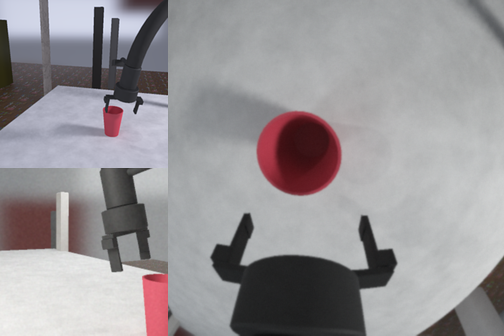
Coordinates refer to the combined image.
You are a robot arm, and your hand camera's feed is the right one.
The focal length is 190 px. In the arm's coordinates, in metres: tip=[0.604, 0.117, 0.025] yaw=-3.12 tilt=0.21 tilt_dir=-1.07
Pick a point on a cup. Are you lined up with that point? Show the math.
Cup: pixel (298, 153)
Spot straight below the gripper: (317, 178)
Gap right in the picture ≈ -0.026 m
Gap up in the picture ≈ 0.038 m
Picture right, in the arm's axes = (cos(yaw), sin(yaw)) = (cos(-3.12), sin(-3.12)) = (-1.000, -0.022)
Picture up, in the arm's axes = (-sin(yaw), cos(yaw)) = (0.022, -1.000)
Move = gap right · picture right + gap up · picture up = -0.026 · (-1.000, -0.022) + 0.038 · (0.022, -1.000) = (0.027, -0.037) m
Goal = tip + move = (0.604, 0.117) + (0.027, -0.037) = (0.631, 0.080) m
Distance to move = √(0.027² + (-0.037)²) = 0.046 m
Lined up (within 0.02 m)? 0.046 ≥ 0.02, so no
